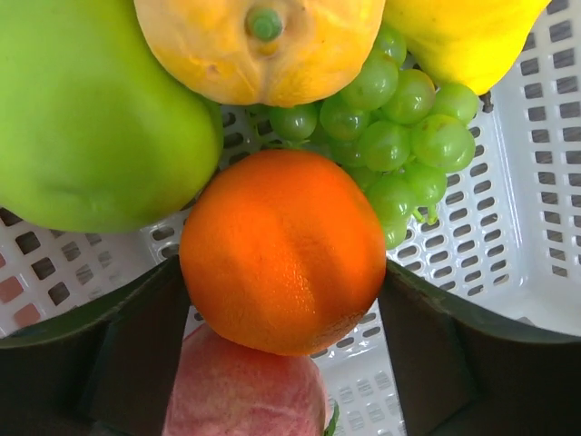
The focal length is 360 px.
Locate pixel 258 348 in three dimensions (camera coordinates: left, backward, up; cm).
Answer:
(1.1, -12.3, -4.4)

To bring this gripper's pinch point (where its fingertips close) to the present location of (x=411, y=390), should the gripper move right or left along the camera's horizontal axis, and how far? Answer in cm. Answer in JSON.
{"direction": "right", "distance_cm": 3.9}

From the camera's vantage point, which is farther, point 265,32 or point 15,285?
point 15,285

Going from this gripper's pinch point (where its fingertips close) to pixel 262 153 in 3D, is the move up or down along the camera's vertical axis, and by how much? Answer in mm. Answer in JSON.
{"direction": "up", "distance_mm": 41}

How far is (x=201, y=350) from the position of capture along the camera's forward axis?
0.461 ft

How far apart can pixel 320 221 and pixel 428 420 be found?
6.1cm

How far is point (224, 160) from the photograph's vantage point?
163mm

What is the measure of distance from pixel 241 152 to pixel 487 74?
0.343 feet

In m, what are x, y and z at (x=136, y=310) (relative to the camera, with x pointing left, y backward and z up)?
(0.040, -0.092, -0.024)

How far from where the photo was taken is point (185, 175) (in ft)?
0.341

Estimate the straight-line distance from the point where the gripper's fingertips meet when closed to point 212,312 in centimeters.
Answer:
4.2

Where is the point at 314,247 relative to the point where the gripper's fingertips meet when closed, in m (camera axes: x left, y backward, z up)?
(-0.010, 0.042, 0.010)

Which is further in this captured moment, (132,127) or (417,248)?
(417,248)

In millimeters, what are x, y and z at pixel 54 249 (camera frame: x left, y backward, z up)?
(86, -128, -11)

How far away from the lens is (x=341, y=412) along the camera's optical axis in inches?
7.11

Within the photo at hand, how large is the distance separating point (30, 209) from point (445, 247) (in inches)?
7.09

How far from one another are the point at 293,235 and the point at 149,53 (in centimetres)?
6.1

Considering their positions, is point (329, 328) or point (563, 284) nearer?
point (329, 328)

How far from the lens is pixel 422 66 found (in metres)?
0.143

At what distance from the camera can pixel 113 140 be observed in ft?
0.284

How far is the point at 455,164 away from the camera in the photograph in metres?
0.129

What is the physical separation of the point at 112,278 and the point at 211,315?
6.1cm

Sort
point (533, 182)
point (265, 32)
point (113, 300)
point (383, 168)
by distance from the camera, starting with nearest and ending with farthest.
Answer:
point (265, 32)
point (113, 300)
point (383, 168)
point (533, 182)

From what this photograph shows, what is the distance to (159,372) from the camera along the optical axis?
109mm

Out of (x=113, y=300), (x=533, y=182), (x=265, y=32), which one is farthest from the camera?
(x=533, y=182)

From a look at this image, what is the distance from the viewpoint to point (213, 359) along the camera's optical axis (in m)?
0.135

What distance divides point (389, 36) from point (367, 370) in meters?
0.161
